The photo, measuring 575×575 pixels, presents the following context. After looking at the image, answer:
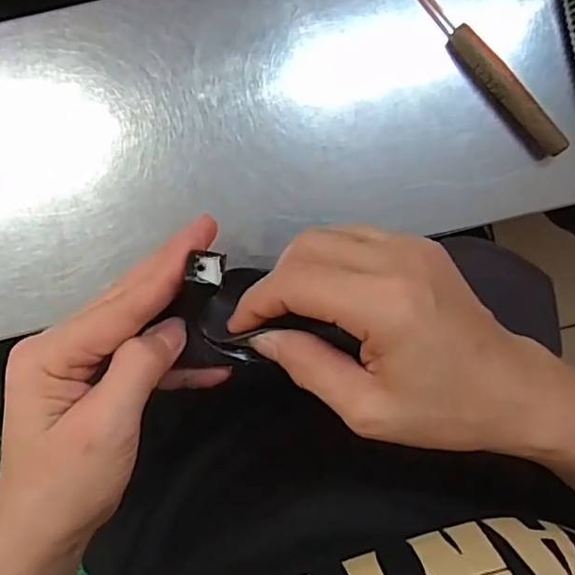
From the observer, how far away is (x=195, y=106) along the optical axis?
360mm

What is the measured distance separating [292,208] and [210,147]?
0.213 ft

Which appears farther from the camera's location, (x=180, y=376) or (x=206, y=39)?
(x=206, y=39)

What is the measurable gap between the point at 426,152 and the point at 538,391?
0.597 ft

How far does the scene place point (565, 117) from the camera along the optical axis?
1.233ft

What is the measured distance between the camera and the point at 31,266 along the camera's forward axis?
0.365 metres

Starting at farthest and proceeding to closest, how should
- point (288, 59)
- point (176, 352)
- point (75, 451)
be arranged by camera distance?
point (288, 59) → point (176, 352) → point (75, 451)

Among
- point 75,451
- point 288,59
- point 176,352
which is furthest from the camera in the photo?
point 288,59

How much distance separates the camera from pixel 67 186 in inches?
14.19

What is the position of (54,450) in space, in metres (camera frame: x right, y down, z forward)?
(-0.089, 0.062, 0.222)

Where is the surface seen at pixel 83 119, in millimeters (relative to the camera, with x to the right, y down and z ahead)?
(-128, -106, 357)

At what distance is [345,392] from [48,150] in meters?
0.253

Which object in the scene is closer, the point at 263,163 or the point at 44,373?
the point at 44,373

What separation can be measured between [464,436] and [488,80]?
0.236 meters

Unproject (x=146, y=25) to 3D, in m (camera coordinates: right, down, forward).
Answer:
(-0.090, -0.168, 0.359)

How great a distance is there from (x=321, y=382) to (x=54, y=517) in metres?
0.116

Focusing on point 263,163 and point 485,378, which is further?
point 263,163

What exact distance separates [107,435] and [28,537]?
5.2cm

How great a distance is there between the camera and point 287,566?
0.233 metres

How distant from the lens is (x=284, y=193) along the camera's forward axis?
0.362 meters

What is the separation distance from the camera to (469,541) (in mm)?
220

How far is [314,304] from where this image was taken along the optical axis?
0.731ft

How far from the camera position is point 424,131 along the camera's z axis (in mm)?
361
